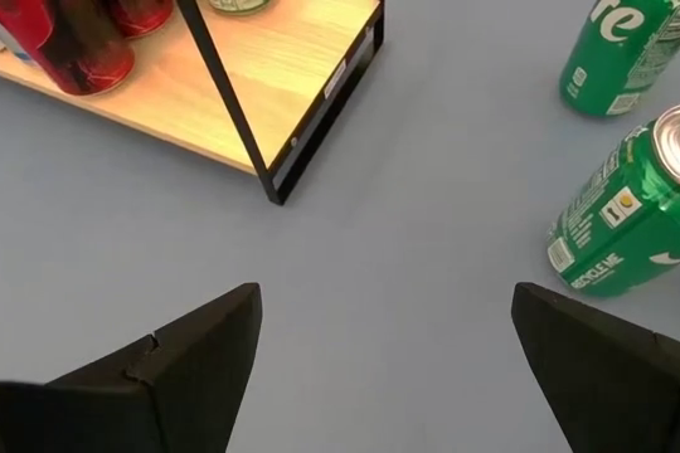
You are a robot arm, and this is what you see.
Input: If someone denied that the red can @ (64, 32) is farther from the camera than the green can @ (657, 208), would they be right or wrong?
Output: wrong
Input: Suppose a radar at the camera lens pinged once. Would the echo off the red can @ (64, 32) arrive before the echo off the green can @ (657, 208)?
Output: no
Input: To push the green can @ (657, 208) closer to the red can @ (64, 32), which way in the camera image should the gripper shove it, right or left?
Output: left
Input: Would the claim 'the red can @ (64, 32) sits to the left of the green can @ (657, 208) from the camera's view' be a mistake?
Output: no
